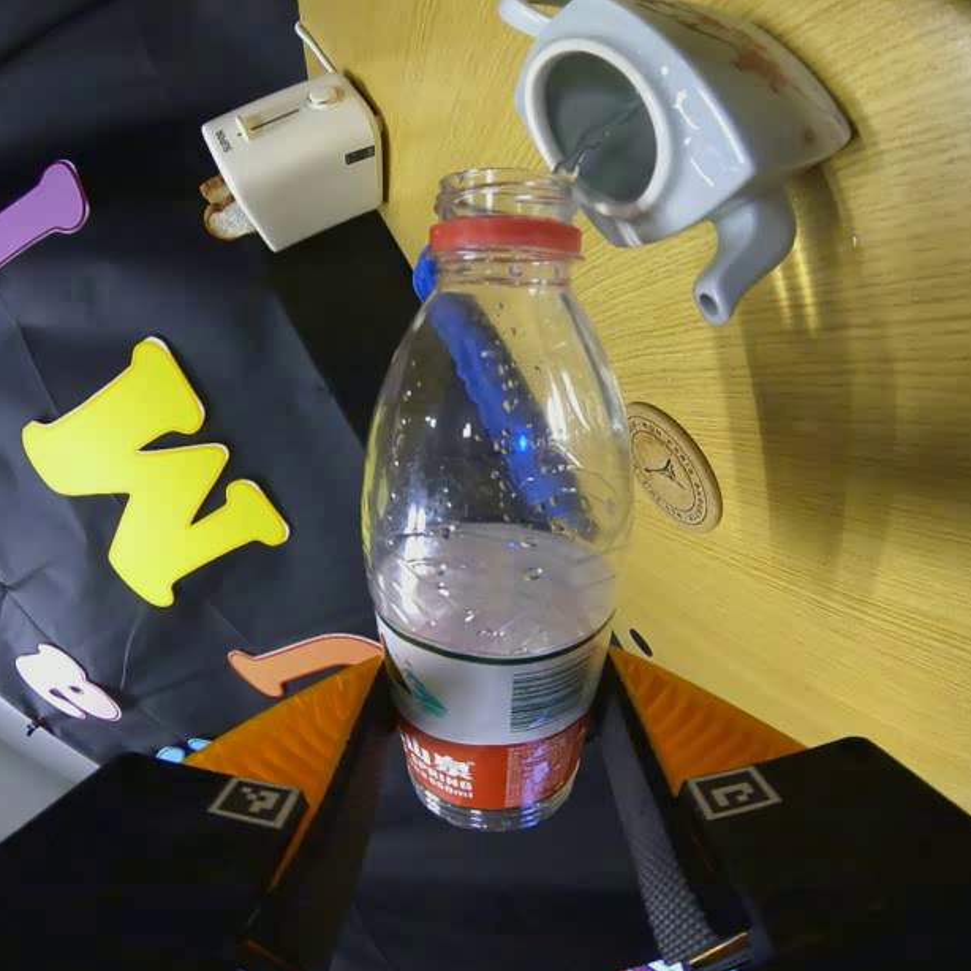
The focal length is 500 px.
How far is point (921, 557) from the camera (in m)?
0.128
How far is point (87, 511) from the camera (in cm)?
55.8
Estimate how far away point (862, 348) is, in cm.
11.8
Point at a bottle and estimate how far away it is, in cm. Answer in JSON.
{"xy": [497, 498], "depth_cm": 9.0}
